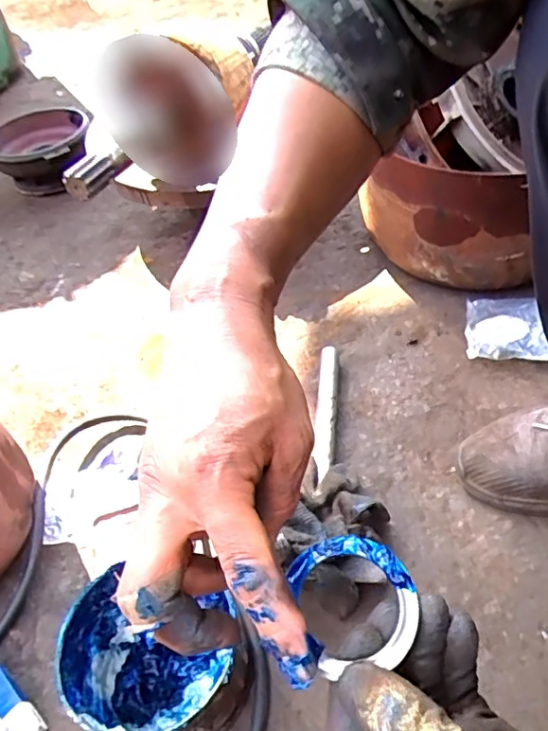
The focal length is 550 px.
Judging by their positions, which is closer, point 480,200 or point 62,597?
point 62,597

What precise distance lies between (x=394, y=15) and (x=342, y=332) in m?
0.409

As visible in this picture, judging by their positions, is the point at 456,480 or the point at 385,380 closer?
the point at 456,480

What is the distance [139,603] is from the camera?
0.228 meters

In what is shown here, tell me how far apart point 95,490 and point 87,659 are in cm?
17.6

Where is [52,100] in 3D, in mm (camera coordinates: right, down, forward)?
(-480, -574, 1244)

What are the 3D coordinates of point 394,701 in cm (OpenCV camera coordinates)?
(4.8, 13.4, 21.0)

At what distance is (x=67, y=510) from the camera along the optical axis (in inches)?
21.68

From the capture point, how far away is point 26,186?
0.956 metres

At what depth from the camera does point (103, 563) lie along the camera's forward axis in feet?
1.680

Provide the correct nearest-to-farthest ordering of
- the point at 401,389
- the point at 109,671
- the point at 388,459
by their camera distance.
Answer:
the point at 109,671, the point at 388,459, the point at 401,389

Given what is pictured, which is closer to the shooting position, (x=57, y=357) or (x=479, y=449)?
(x=479, y=449)

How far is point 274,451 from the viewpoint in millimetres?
254

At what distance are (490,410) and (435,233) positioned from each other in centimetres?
20.7

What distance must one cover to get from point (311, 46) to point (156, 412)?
0.426m

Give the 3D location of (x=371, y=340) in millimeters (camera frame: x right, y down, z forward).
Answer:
(119, -30, 661)

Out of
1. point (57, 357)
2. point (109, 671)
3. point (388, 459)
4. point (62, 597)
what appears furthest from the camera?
point (57, 357)

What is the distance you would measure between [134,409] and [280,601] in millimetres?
446

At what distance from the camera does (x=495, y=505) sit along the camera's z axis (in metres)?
0.498

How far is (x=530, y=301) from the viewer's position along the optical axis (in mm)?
641

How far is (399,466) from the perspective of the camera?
54.3cm

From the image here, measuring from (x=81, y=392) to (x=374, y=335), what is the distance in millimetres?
357

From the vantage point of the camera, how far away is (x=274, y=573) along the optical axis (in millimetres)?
220
